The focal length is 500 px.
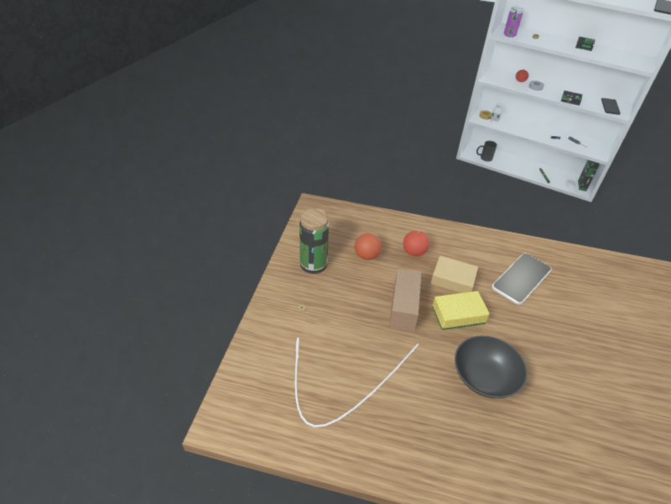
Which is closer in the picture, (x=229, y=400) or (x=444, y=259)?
(x=229, y=400)

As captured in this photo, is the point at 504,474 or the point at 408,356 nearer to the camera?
the point at 504,474

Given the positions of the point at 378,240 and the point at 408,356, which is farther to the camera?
the point at 378,240

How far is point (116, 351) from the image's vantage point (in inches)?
74.30

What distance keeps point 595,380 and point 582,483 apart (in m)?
0.22

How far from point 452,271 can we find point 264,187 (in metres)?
1.64

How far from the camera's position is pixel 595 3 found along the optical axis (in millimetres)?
2098

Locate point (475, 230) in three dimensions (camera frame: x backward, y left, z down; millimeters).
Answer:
(-1308, -366, -56)

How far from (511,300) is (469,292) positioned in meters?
0.11

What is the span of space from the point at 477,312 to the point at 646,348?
36.5 centimetres

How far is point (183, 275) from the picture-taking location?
2.17m

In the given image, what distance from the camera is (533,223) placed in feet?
8.21

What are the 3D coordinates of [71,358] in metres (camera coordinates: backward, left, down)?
(-1.859, 0.978, 0.393)

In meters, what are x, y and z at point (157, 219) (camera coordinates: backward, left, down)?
(-2.415, 0.858, -0.155)

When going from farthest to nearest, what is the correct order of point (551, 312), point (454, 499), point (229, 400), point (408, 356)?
point (551, 312) > point (408, 356) > point (229, 400) > point (454, 499)

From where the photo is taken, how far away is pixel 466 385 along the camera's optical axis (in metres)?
0.95

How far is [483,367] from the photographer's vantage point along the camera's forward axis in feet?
3.31

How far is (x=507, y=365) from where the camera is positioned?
3.289 feet

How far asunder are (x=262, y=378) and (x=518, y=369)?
0.50 m

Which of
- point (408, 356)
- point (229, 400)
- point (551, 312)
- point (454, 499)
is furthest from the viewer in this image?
point (551, 312)

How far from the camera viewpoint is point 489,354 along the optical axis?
1.02 metres

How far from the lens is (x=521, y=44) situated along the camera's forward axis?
2.34 meters

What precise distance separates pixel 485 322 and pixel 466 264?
0.507ft
